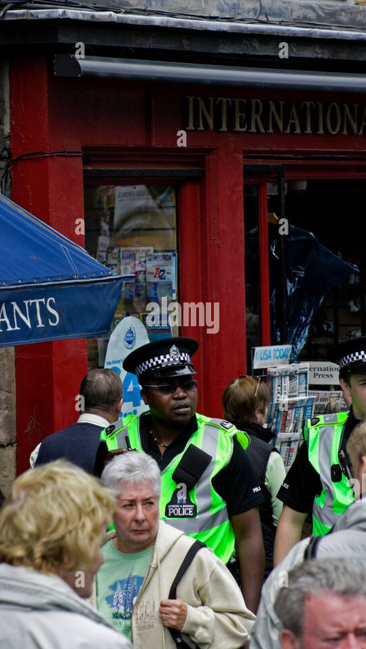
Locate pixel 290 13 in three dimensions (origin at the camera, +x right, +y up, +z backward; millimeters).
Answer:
(886, 2573, -18293)

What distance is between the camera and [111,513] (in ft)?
19.6

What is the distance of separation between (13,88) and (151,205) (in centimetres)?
226

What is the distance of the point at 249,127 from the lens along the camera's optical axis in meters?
18.3

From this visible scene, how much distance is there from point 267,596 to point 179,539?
168 cm

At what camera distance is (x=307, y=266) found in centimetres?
2015

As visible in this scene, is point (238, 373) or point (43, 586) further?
point (238, 373)

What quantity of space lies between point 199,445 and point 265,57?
7.45 meters

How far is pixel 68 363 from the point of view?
52.3 feet

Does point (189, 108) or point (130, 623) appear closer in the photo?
point (130, 623)

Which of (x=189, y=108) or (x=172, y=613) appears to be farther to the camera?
(x=189, y=108)

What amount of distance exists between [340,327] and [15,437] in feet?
21.1

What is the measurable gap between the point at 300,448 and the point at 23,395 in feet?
19.5

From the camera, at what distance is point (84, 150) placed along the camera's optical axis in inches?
656

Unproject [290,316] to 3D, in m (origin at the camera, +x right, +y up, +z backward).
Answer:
(0.98, 0.07, -20.02)

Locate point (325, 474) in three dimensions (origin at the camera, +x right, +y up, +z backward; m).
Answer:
(0.65, -0.69, -10.12)

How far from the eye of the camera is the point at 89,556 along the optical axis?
5682 millimetres

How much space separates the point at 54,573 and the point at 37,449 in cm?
724

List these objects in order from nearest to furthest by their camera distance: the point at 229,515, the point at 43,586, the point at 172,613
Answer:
the point at 43,586 < the point at 172,613 < the point at 229,515

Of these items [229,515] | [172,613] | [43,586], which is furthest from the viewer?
[229,515]

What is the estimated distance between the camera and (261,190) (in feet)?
62.1

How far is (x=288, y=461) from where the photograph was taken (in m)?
18.5

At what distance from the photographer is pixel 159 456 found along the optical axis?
10.7 metres
